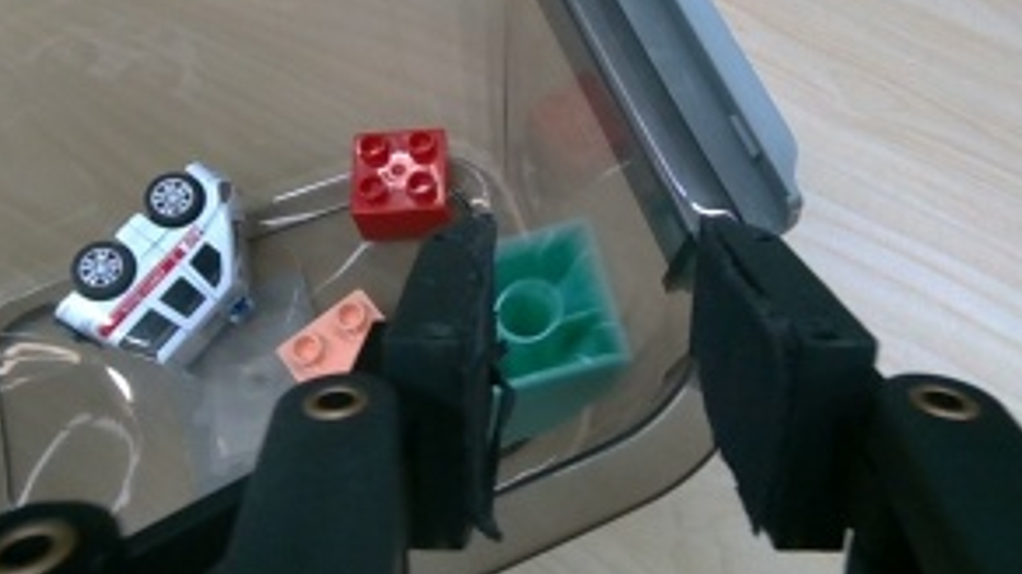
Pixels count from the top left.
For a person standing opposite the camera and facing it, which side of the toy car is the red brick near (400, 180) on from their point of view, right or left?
left
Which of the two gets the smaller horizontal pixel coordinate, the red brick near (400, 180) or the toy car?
the toy car
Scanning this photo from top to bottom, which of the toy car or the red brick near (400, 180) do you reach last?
the toy car
